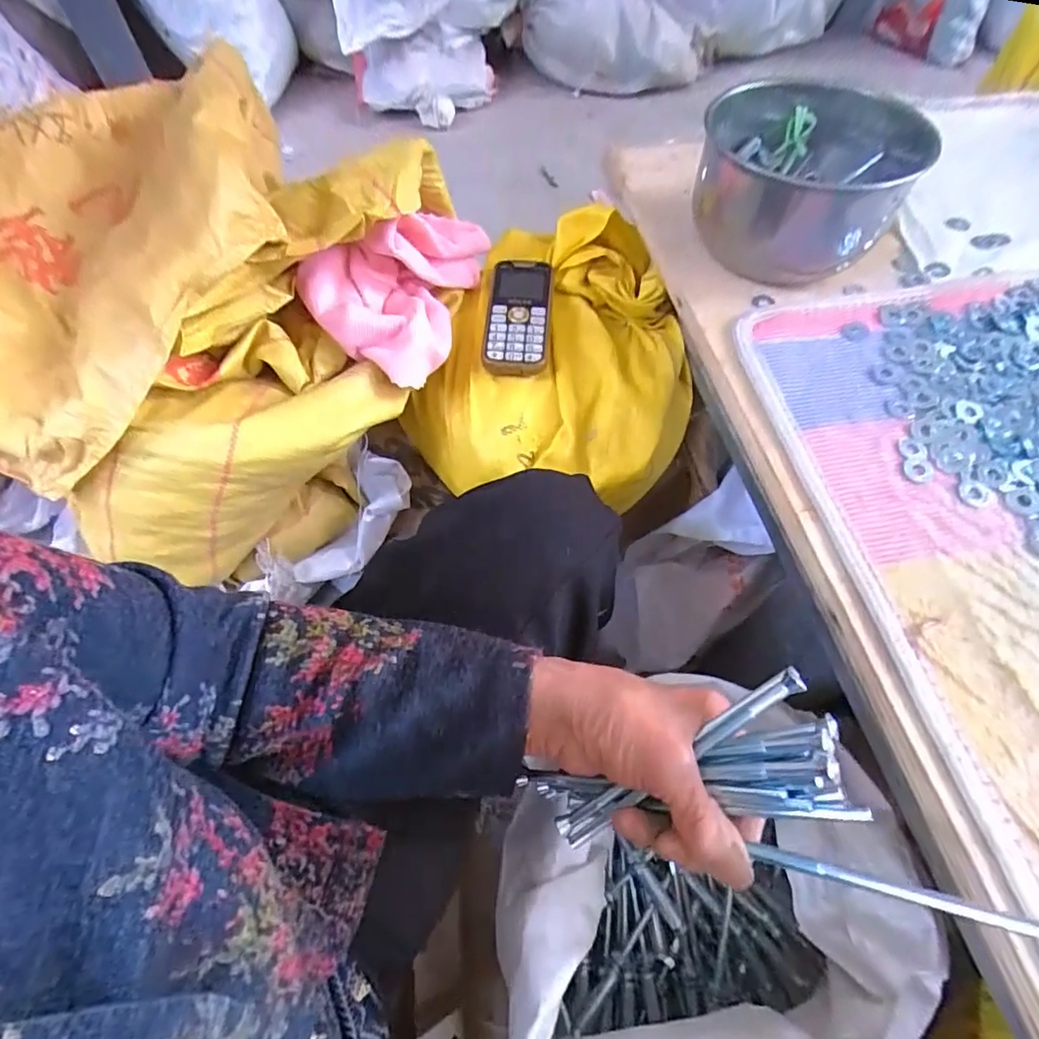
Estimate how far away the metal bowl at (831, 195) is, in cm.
46.5
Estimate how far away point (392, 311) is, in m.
0.441
